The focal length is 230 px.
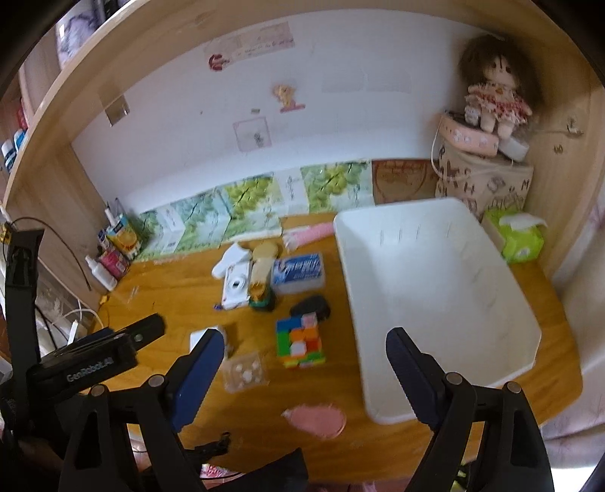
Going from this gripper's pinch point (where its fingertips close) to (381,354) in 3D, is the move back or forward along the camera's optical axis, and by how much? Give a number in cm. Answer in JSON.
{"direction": "forward", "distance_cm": 17.1}

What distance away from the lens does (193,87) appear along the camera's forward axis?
1.058ft

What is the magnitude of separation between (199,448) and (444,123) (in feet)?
2.305

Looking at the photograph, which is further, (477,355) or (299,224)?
(299,224)

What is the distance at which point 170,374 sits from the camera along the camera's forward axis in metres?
0.070

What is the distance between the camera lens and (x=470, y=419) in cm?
4.7

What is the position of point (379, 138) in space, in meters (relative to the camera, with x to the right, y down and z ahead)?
(0.153, -0.263, 0.415)

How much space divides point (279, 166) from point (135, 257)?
0.527 meters

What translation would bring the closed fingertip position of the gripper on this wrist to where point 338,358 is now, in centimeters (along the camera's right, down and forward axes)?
(4.5, 9.6, 18.1)

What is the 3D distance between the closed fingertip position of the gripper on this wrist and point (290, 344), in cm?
16.7

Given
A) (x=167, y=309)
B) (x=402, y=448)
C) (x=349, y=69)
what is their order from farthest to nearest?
(x=167, y=309) > (x=349, y=69) > (x=402, y=448)

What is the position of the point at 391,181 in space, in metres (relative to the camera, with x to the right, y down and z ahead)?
(0.200, -0.195, 0.493)

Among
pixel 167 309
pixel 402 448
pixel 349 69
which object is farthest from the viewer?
pixel 167 309

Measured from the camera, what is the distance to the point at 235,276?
420 mm

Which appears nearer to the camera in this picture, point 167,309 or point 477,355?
point 477,355

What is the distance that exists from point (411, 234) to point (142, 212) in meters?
0.712

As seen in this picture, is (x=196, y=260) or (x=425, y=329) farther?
(x=196, y=260)

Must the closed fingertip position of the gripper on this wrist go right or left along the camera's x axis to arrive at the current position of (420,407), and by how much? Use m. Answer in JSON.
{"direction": "right", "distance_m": 0.042}

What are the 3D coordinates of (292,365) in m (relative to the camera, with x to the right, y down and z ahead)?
(-0.018, 0.136, 0.298)

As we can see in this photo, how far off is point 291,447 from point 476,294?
0.372 metres

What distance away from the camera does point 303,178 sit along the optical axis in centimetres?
49.9

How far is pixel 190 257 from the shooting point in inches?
20.59

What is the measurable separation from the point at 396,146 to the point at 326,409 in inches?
19.55

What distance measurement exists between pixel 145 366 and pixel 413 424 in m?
0.472

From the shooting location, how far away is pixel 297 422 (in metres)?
0.252

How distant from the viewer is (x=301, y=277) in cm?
37.5

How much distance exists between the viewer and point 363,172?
1.560 feet
